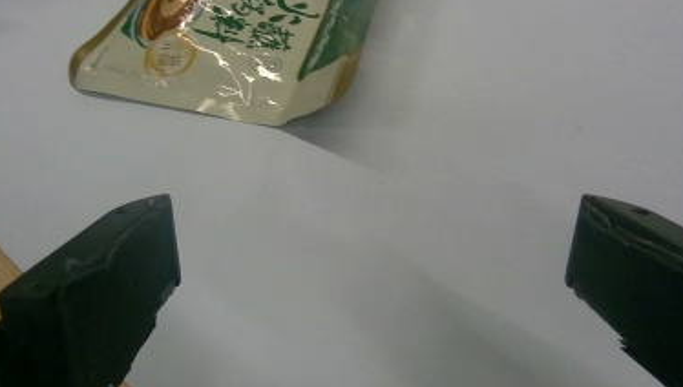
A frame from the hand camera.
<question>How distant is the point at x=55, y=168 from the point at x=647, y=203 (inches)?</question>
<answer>about 10.2 inches</answer>
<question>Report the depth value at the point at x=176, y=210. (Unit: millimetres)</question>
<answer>about 173 millimetres</answer>
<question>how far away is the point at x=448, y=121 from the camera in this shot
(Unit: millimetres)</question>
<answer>about 176 millimetres</answer>
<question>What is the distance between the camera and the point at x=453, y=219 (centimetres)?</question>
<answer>about 15.3 centimetres</answer>
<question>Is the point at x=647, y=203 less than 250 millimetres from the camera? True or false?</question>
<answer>true</answer>
